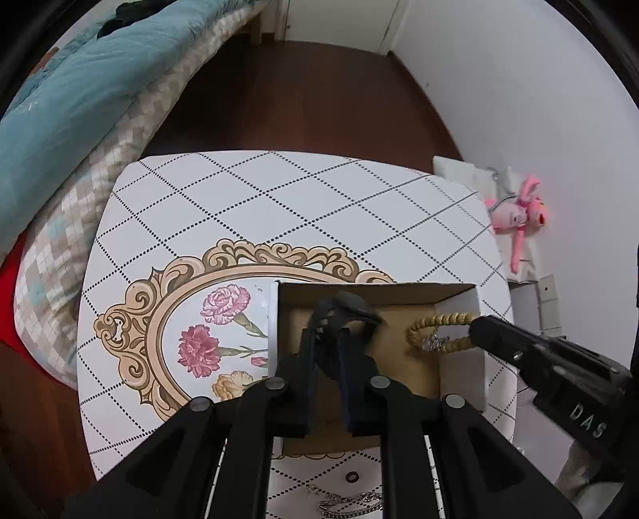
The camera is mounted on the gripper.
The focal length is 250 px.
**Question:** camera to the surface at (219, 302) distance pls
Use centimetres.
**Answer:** 21.5 cm.

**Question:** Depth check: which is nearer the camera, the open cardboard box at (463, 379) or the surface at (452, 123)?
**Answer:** The open cardboard box at (463, 379).

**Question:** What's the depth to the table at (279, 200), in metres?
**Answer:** 0.261 m.

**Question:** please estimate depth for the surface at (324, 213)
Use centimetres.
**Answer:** 26.5 cm.

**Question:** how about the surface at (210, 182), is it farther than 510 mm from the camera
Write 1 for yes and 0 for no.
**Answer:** 0

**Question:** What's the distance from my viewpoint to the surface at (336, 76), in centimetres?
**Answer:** 113.5 cm.

